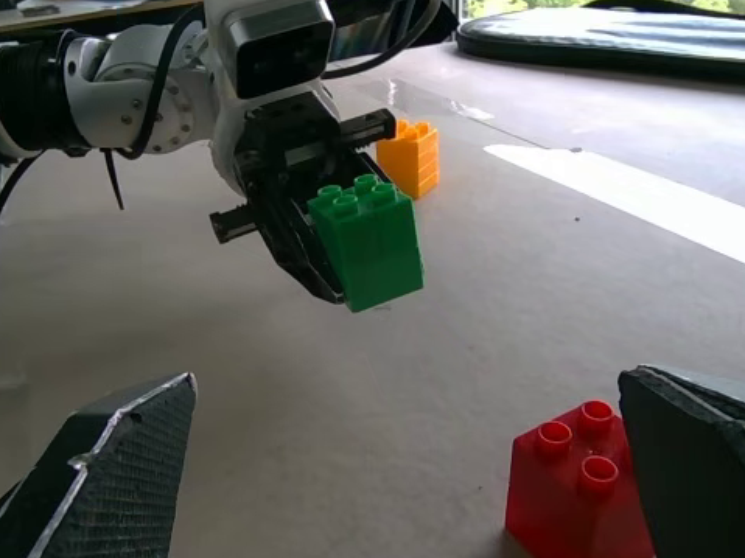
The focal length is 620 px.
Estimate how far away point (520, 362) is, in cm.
24.7
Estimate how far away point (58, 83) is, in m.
0.32
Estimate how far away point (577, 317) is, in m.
0.27
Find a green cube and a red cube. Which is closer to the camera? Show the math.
Green cube: pixel (363, 221), depth ~ 22.0 cm
Red cube: pixel (574, 509), depth ~ 15.1 cm
Depths: 15.1 < 22.0
Closer to the camera: red cube
